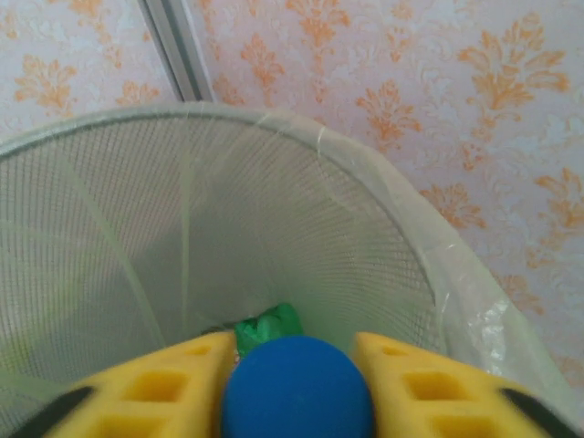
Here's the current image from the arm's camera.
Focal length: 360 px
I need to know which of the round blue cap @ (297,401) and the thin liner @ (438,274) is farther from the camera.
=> the thin liner
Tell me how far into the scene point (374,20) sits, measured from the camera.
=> 229 millimeters
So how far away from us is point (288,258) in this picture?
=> 251 millimeters
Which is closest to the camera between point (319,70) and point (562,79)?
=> point (562,79)
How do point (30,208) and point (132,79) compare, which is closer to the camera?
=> point (30,208)
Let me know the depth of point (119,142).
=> 207 millimeters
